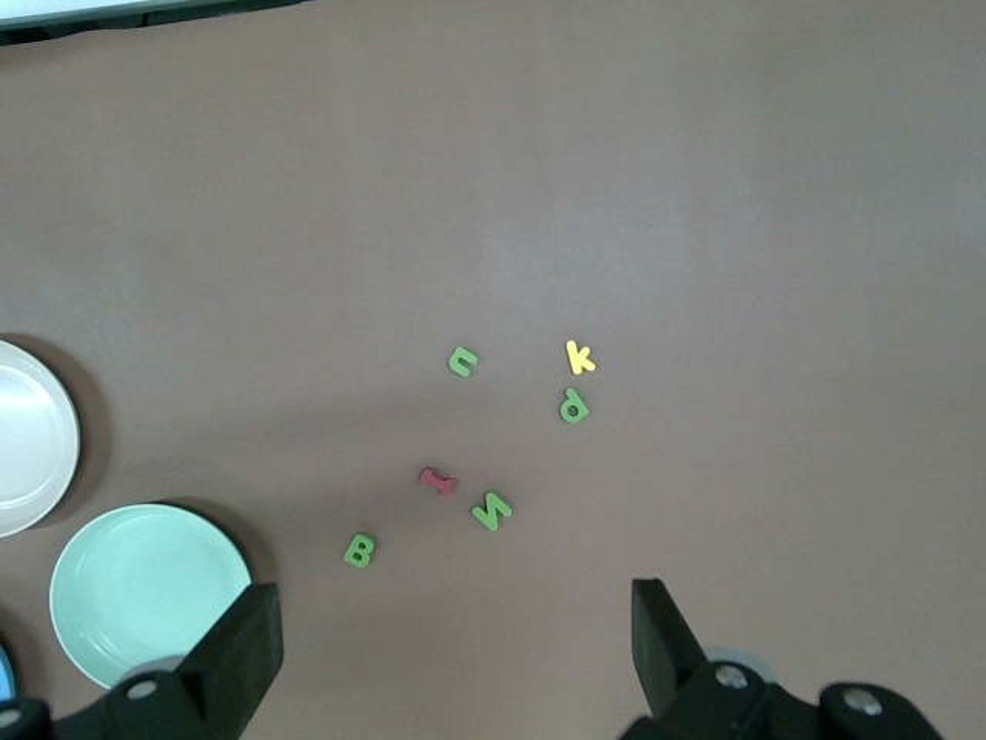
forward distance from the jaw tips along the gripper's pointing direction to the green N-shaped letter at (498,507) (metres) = 0.42
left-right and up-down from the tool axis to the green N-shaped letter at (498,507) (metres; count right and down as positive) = 0.02, 0.13
